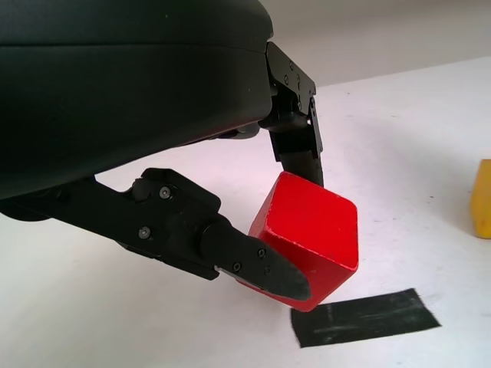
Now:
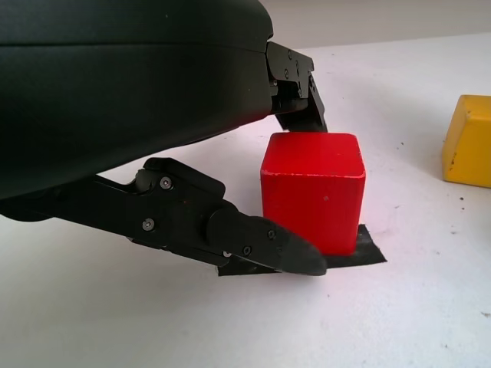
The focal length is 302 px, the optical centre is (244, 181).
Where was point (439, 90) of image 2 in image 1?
[457, 132]
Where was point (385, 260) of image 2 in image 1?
[439, 325]
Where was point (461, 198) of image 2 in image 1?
out of view
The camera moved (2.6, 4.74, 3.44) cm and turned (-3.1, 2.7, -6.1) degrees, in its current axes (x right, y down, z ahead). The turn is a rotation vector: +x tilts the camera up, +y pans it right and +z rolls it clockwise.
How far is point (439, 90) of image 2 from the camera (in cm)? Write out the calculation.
Match in image 1: (457, 132)
Lens distortion: small
Without the rotation = (457, 132) rotated by (3.1, -2.7, 6.1) degrees = (443, 139)
Disparity in y = 139 − 90 = 49 px
Pixels from centre = 139 − 181 = -42 px
Depth = (focal length × move down − pixels from centre × move ahead) ÷ disparity = (302 × 4.74 − (-42) × 3.44) ÷ 49 = (1431.48 − (-144.48)) ÷ 49 = 1575.96 ÷ 49 = 32.2 cm
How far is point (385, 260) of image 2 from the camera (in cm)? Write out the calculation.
Match in image 1: (439, 325)
Lens distortion: small
Without the rotation = (439, 325) rotated by (3.1, -2.7, 6.1) degrees = (400, 320)
Disparity in y = 320 − 260 = 60 px
Pixels from centre = 320 − 181 = 139 px
Depth = (focal length × move down − pixels from centre × move ahead) ÷ disparity = (302 × 4.74 − 139 × 3.44) ÷ 60 = (1431.48 − 478.16) ÷ 60 = 953.32 ÷ 60 = 15.9 cm
